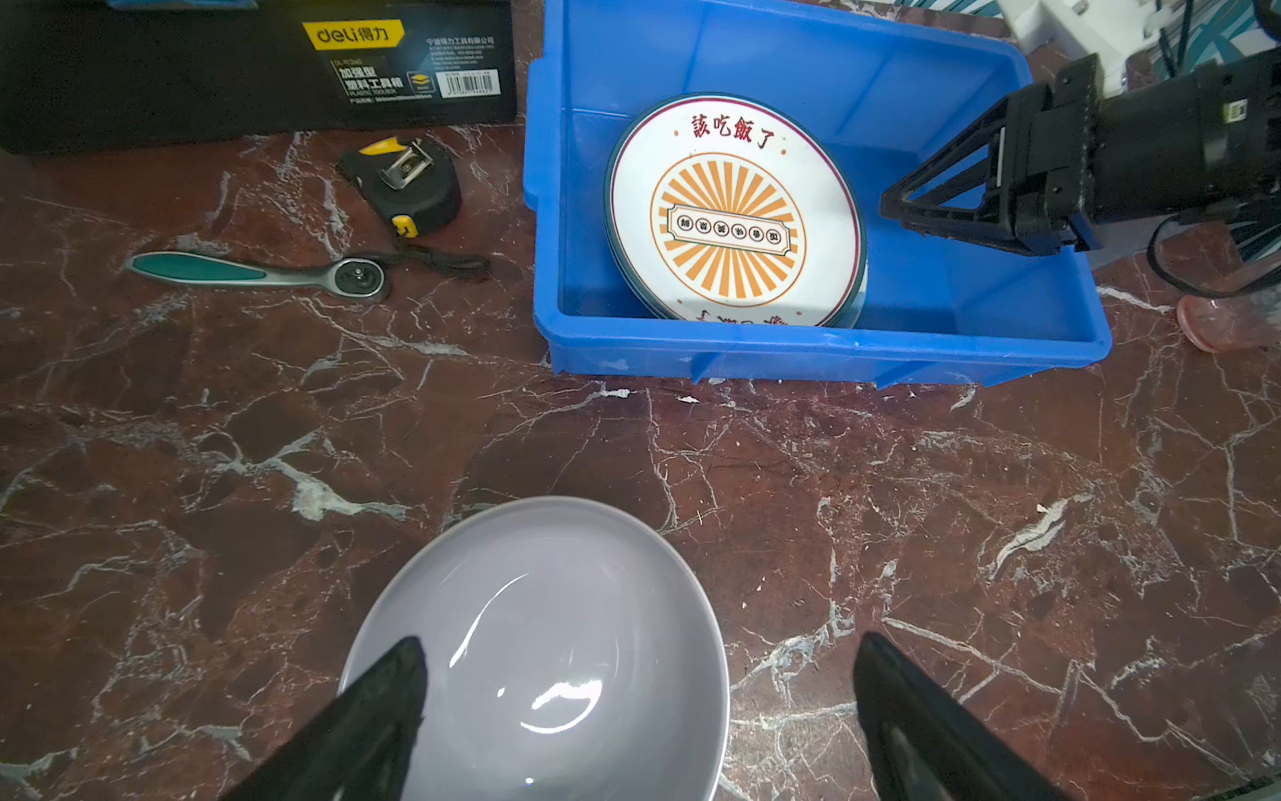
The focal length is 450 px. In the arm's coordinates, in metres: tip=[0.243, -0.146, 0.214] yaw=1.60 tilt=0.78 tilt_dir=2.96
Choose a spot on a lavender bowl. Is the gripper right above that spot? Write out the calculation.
Lavender bowl: pixel (554, 638)
Spot straight below the gripper: (571, 582)
Gap right in the picture ≈ -0.011 m
Gap up in the picture ≈ -0.024 m
Picture right, in the arm's axes = (cos(yaw), sin(yaw)) = (cos(1.60), sin(1.60)) = (-0.029, 1.000)
Picture up, in the arm's axes = (-sin(yaw), cos(yaw)) = (-1.000, -0.029)
Move = gap right × picture right + gap up × picture up = -0.011 × (-0.029, 1.000) + (-0.024) × (-1.000, -0.029) = (0.024, -0.010) m
Target = tip + move = (0.243, -0.146) + (0.024, -0.010) = (0.267, -0.156) m
Distance to move = √(0.024² + (-0.010)²) = 0.026 m
Lined up (within 0.02 m)? 0.026 ≥ 0.02, so no
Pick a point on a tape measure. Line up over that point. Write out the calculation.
Tape measure: pixel (405, 184)
Spot straight below the gripper: (571, 582)
Gap right in the picture ≈ -0.121 m
Gap up in the picture ≈ 0.242 m
Picture right, in the arm's axes = (cos(yaw), sin(yaw)) = (cos(1.60), sin(1.60)) = (-0.029, 1.000)
Picture up, in the arm's axes = (-sin(yaw), cos(yaw)) = (-1.000, -0.029)
Move = gap right × picture right + gap up × picture up = -0.121 × (-0.029, 1.000) + 0.242 × (-1.000, -0.029) = (-0.238, -0.128) m
Target = tip + move = (0.243, -0.146) + (-0.238, -0.128) = (0.005, -0.274) m
Distance to move = √((-0.238)² + (-0.128)²) = 0.270 m
Lined up before the move (within 0.02 m)? 0.270 ≥ 0.02, so no
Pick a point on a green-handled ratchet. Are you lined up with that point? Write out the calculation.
Green-handled ratchet: pixel (255, 271)
Spot straight below the gripper: (571, 582)
Gap right in the picture ≈ -0.213 m
Gap up in the picture ≈ 0.186 m
Picture right, in the arm's axes = (cos(yaw), sin(yaw)) = (cos(1.60), sin(1.60)) = (-0.029, 1.000)
Picture up, in the arm's axes = (-sin(yaw), cos(yaw)) = (-1.000, -0.029)
Move = gap right × picture right + gap up × picture up = -0.213 × (-0.029, 1.000) + 0.186 × (-1.000, -0.029) = (-0.180, -0.218) m
Target = tip + move = (0.243, -0.146) + (-0.180, -0.218) = (0.063, -0.364) m
Distance to move = √((-0.180)² + (-0.218)²) = 0.283 m
Lined up (within 0.02 m)? 0.283 ≥ 0.02, so no
